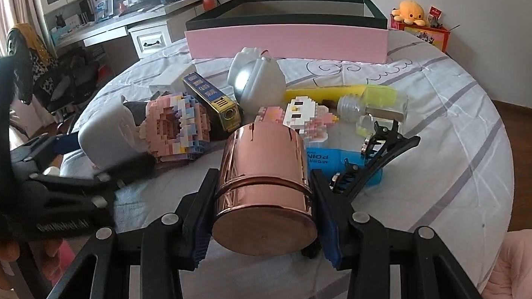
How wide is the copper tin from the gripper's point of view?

0.038 metres, roughly.

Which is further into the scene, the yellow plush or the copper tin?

The yellow plush sits farther back.

